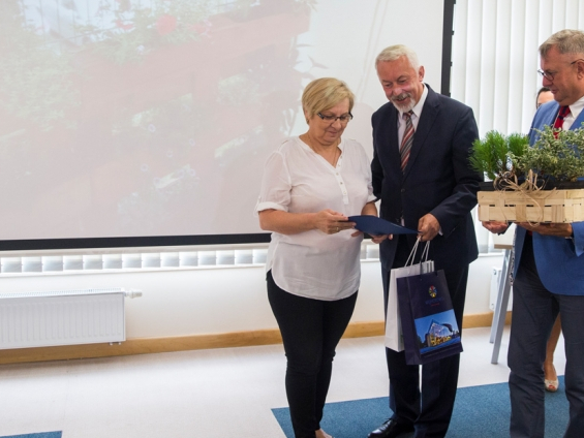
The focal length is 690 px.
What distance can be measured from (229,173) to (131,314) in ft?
3.48

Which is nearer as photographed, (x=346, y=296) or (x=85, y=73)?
(x=346, y=296)

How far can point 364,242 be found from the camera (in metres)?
4.70

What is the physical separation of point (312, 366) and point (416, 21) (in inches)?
95.9

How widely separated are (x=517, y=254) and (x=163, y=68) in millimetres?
2296

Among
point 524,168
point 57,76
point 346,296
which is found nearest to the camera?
point 524,168

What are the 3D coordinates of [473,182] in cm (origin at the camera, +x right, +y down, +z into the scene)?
(74, -15, 275)

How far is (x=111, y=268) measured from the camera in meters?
4.29

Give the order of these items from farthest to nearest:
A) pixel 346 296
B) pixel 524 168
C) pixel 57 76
pixel 57 76 > pixel 346 296 > pixel 524 168

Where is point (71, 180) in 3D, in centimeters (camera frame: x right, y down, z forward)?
(-121, -22, 393)

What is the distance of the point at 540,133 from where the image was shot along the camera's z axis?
2.29 m

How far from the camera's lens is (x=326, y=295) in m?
2.65

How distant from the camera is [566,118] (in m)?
2.44

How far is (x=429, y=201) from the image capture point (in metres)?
2.77

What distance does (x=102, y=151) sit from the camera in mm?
3942

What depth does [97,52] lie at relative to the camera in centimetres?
385

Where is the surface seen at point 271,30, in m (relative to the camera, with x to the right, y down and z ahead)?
(-0.12, -1.12, 4.05)

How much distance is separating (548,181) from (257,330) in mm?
2629

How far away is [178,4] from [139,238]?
135cm

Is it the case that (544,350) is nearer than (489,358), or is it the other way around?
(544,350)

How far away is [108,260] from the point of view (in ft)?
14.1

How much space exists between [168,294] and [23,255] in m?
0.86

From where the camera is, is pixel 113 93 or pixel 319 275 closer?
pixel 319 275
